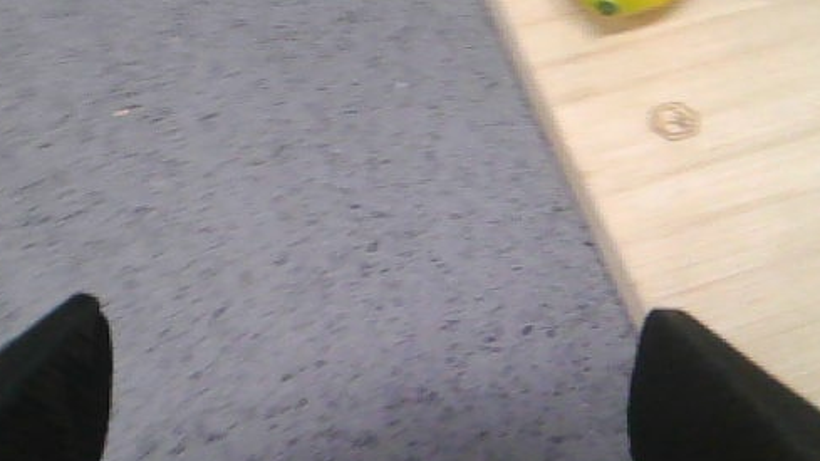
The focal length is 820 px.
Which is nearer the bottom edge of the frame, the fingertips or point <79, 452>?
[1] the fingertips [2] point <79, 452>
2
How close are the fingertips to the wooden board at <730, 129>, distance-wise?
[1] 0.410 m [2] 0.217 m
2
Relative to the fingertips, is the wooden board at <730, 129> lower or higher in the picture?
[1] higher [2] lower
1
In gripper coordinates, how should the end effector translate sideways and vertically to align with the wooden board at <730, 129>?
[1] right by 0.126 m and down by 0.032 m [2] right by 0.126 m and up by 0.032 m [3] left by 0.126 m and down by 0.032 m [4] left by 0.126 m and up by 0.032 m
1
